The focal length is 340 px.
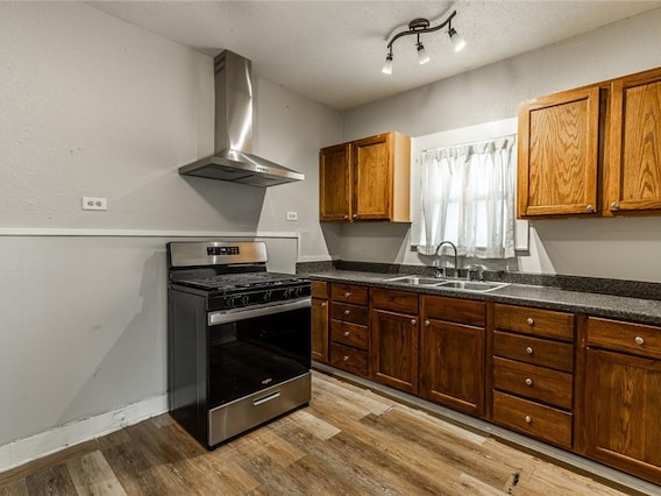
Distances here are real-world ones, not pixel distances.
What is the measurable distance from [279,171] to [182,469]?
78.9 inches

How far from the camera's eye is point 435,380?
8.01 feet

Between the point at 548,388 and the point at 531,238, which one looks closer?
the point at 548,388

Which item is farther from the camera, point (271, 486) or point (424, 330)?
point (424, 330)

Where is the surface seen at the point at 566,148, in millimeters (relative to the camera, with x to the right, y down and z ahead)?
(1510, -636, 2141)

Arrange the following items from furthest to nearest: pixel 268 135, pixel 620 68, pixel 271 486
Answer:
pixel 268 135 > pixel 620 68 > pixel 271 486

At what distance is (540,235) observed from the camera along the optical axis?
2534 millimetres

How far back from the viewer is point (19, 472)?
6.35ft

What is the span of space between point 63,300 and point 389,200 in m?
2.50

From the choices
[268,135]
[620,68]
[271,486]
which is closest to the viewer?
[271,486]

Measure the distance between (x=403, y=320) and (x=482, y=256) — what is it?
0.89 meters

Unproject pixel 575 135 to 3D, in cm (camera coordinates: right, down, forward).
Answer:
(154, -71, 210)

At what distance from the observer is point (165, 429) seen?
236cm

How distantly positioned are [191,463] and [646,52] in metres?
3.70

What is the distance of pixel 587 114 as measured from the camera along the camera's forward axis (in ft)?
6.74

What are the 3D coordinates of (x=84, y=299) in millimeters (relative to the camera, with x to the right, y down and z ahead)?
(-1541, 326, 2234)

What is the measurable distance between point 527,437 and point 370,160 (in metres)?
2.49

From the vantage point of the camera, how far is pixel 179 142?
2670mm

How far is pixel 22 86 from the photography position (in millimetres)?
2019

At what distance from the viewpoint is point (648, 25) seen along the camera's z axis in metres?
2.08

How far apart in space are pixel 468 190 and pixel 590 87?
1081 millimetres

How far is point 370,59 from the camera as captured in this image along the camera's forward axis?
280 centimetres
